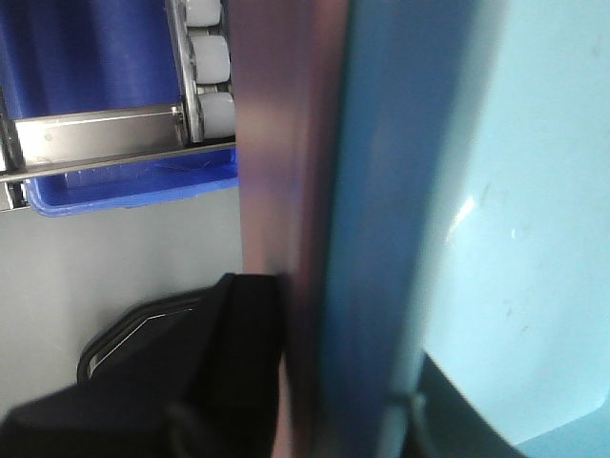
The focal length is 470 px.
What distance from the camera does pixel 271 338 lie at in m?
0.090

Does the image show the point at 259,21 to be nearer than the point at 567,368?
Yes

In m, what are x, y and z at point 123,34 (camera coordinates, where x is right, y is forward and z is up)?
(-0.257, 0.720, 0.263)

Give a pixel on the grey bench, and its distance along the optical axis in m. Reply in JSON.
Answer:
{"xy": [125, 259], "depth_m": 0.900}

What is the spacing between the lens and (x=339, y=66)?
0.067 m

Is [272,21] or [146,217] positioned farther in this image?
[146,217]

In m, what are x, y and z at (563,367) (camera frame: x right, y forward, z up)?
(0.121, 0.214, -0.071)

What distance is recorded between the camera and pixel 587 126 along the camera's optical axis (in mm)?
159

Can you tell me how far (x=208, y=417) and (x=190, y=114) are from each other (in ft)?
0.880

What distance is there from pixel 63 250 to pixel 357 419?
93.7 centimetres

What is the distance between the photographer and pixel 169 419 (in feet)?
0.189

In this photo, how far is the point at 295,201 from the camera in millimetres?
85

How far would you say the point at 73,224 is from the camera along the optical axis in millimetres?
942

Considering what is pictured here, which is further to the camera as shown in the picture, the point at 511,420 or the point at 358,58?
the point at 511,420

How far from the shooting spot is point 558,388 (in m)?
0.220

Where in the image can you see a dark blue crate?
(134, 186)

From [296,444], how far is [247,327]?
0.033 meters

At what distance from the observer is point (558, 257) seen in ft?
0.592

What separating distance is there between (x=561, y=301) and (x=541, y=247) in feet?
0.106
